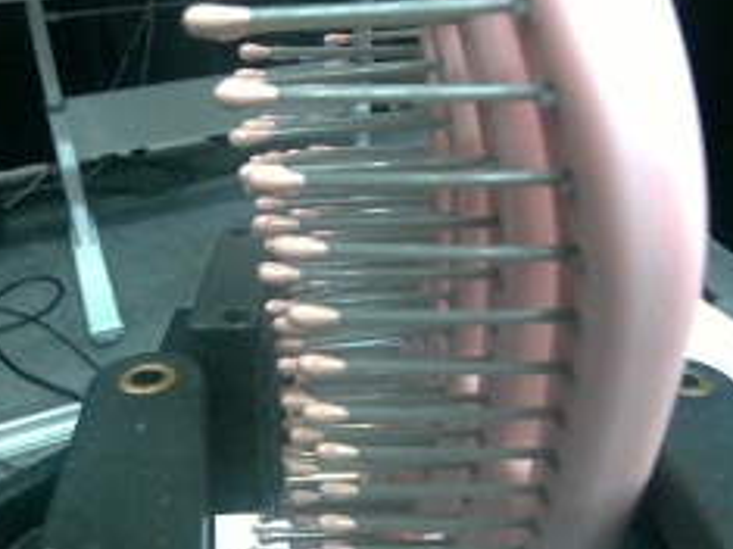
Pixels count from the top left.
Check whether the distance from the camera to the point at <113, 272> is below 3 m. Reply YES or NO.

YES

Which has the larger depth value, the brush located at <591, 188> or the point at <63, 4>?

the point at <63, 4>

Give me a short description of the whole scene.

A pink brush fills much of the view, with rows of thin grey pins that end in pale pink tips pointing left. Black parts, probably the gripper, sit at the lower left and right. Behind them are a grey floor, dark cables and a pale metal leg or pole.

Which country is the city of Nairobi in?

Nairobi is in Kenya.

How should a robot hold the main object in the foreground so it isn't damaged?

Grip it by its solid body or handle, and avoid pressing sideways on the thin pins.

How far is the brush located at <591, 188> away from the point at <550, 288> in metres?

0.01 m

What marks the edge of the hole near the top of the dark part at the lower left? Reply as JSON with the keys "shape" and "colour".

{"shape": "ring", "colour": "gold"}

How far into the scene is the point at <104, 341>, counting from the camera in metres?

1.39 m

